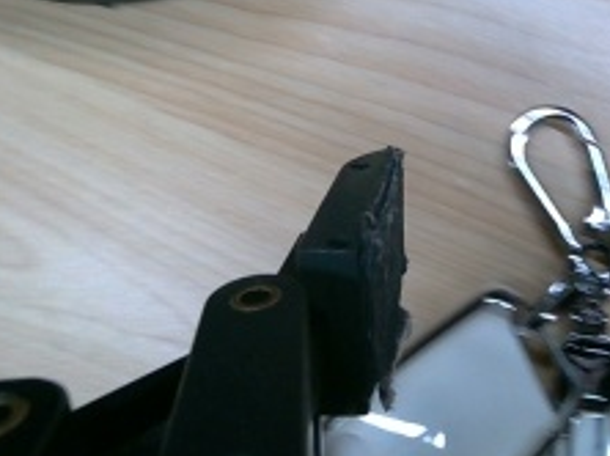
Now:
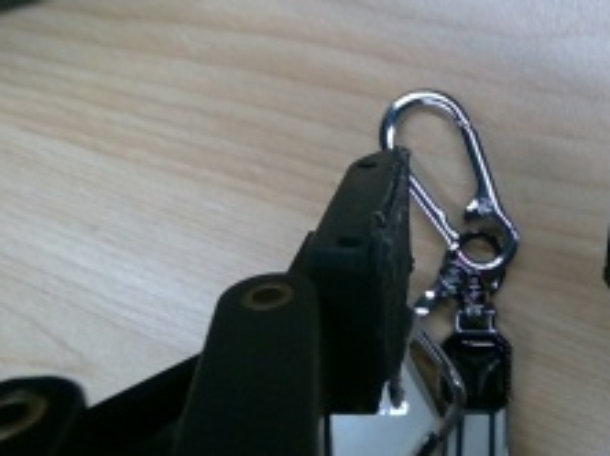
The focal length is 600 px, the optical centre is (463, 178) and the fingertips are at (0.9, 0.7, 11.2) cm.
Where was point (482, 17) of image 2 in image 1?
[607, 43]
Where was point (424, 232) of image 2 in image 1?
[545, 242]
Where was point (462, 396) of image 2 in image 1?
[575, 400]
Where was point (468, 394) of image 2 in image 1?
[581, 397]
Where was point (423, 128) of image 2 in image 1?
[550, 143]
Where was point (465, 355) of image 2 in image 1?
[580, 360]
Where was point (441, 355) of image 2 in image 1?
[561, 359]
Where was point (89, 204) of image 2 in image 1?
[221, 188]
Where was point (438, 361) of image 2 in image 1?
[558, 365]
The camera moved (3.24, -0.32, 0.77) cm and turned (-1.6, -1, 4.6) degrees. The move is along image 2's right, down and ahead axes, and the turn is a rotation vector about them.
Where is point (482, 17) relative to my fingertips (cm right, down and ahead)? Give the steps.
In image 1: (607, 43)
Lens distortion: small
With the camera's turn undone = (607, 43) rotated by (1.6, 1, -4.6) degrees = (607, 13)
Parallax in x = 607 - 482 = 125 px
Pixels from centre = 607 - 463 = 144 px
Depth = (focal length * move right - pixels from centre * move ahead) / parallax = (600 * 3.24 - 144 * 0.77) / 125 = (1944 - 110.88) / 125 = 1833.12 / 125 = 14.7 cm
Right of the camera = (x - centre x) * depth / focal length = (482 - 463) * 14.7 / 600 = 0.5 cm
Down from the camera = (y - centre y) * depth / focal length = (17 - 178) * 14.7 / 600 = -3.9 cm
From the fingertips = (right, down, depth) - fingertips = (0.5, -3.9, 14.7) - (0.9, 0.7, 11.2) = (-0.4, -4.6, 3.5) cm
Between the fingers? no
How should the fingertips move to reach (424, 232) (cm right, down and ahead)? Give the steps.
In image 1: (545, 242)
Lens distortion: small
With the camera's turn undone = (545, 242) rotated by (1.6, 1, -4.6) degrees = (560, 218)
Parallax in x = 560 - 424 = 136 px
Pixels from centre = 560 - 463 = 97 px
Depth = (focal length * move right - pixels from centre * move ahead) / parallax = (600 * 3.24 - 97 * 0.77) / 136 = (1944 - 74.69) / 136 = 1869.31 / 136 = 13.7 cm
Right of the camera = (x - centre x) * depth / focal length = (424 - 463) * 13.7 / 600 = -0.9 cm
Down from the camera = (y - centre y) * depth / focal length = (232 - 178) * 13.7 / 600 = 1.2 cm
From the fingertips = (right, down, depth) - fingertips = (-0.9, 1.2, 13.7) - (0.9, 0.7, 11.2) = (-1.8, 0.5, 2.5) cm
Between the fingers? no
